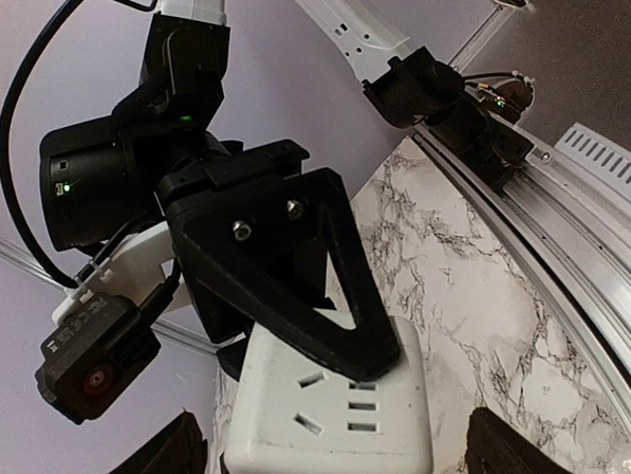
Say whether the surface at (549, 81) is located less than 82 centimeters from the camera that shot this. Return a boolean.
true

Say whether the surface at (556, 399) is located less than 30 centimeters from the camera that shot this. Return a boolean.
true

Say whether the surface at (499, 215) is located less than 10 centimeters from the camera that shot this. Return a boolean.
false

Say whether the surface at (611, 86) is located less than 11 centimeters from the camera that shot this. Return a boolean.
false

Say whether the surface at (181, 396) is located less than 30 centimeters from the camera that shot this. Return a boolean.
false

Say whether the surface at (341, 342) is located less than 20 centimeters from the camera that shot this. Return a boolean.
true

